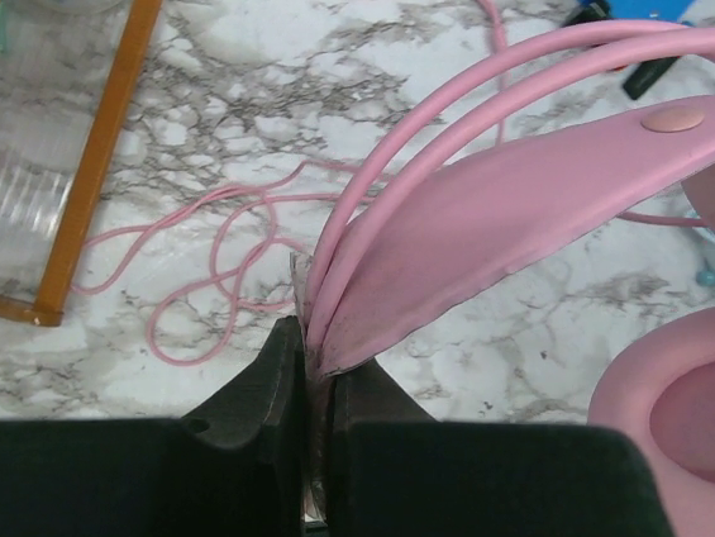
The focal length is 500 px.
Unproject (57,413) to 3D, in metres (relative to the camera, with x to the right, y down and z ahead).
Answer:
(-0.255, 0.123, 0.414)

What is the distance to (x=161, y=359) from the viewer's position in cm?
43.3

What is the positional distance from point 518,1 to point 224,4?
0.978ft

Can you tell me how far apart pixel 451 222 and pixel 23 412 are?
447mm

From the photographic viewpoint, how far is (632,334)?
53.9 cm

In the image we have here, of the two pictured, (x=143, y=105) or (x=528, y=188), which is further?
(x=143, y=105)

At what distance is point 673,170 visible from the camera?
0.086 metres

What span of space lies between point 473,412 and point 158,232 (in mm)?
346

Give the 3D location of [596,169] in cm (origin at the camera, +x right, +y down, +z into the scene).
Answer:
(4.5, -1.9, 9.4)

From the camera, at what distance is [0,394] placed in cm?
40.4

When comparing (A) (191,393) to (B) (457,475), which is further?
(A) (191,393)

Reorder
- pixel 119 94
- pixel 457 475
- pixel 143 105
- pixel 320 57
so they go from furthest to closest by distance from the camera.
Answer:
1. pixel 320 57
2. pixel 143 105
3. pixel 119 94
4. pixel 457 475

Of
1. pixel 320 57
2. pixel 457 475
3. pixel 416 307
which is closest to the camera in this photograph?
pixel 457 475

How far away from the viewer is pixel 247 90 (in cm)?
45.1

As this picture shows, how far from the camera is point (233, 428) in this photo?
7.0 cm

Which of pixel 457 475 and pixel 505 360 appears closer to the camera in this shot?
pixel 457 475

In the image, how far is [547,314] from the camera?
517 millimetres

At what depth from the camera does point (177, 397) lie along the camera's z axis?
435 mm

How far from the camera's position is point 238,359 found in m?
0.447

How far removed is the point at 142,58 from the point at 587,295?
0.487 meters

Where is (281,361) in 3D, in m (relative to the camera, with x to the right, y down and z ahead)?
(-0.016, 0.019, 0.104)

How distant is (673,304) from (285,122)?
46.3 cm

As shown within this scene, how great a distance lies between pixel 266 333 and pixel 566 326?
1.015 ft
